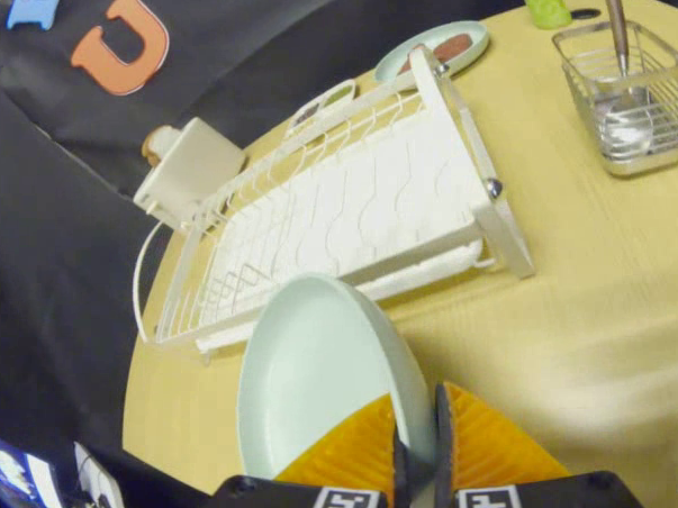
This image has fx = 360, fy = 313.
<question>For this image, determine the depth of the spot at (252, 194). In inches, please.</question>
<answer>23.5 in</answer>
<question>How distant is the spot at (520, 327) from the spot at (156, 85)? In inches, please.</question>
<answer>37.8 in</answer>
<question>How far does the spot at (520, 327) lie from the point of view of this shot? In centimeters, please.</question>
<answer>21.0 cm</answer>
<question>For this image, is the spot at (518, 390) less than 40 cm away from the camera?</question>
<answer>yes</answer>
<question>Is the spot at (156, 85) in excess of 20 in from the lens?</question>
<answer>yes</answer>
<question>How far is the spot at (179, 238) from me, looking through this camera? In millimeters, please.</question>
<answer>781 mm</answer>
